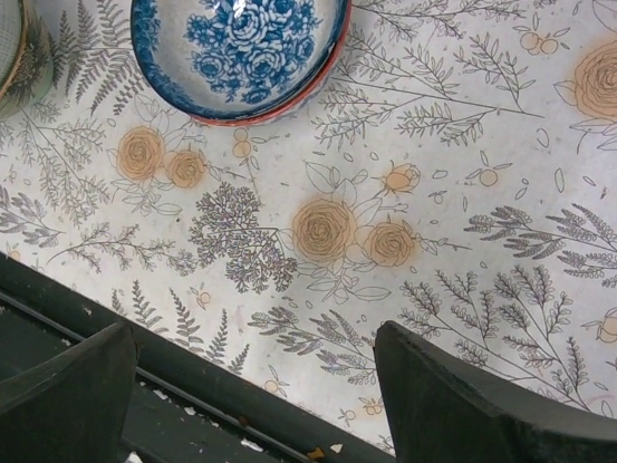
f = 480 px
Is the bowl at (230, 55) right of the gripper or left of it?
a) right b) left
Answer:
b)
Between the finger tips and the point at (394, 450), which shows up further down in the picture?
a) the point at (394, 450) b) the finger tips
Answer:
a)
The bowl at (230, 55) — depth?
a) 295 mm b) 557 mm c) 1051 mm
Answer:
a)
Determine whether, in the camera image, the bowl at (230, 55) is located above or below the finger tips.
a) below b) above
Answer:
b)
